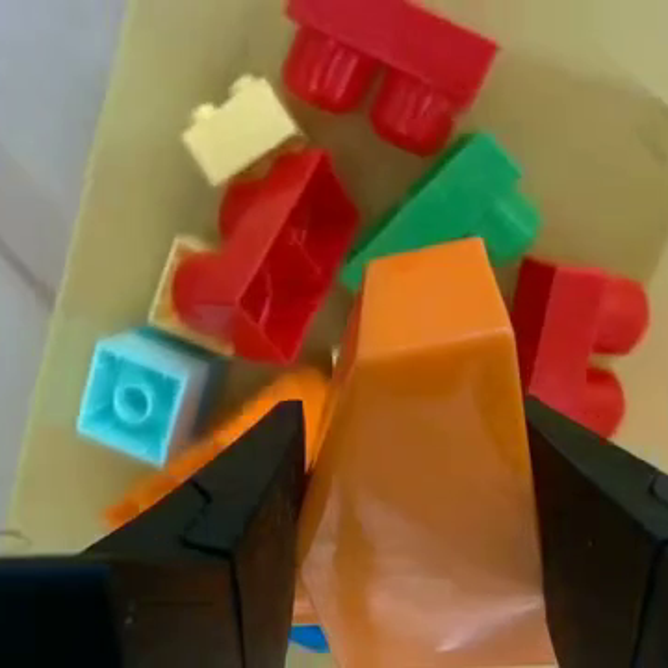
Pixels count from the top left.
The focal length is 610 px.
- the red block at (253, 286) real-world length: 7 cm
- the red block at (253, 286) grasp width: 4 cm
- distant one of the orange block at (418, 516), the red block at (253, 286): the red block
